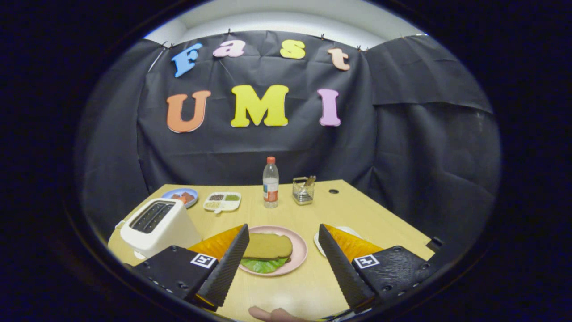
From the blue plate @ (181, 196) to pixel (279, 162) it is 0.642 m.
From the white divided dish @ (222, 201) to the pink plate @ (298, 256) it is 0.418 m.
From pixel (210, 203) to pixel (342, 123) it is 0.986 m.
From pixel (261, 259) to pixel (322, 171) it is 0.859 m.
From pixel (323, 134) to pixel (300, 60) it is 0.661 m.
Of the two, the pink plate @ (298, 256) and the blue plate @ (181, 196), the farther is the blue plate.
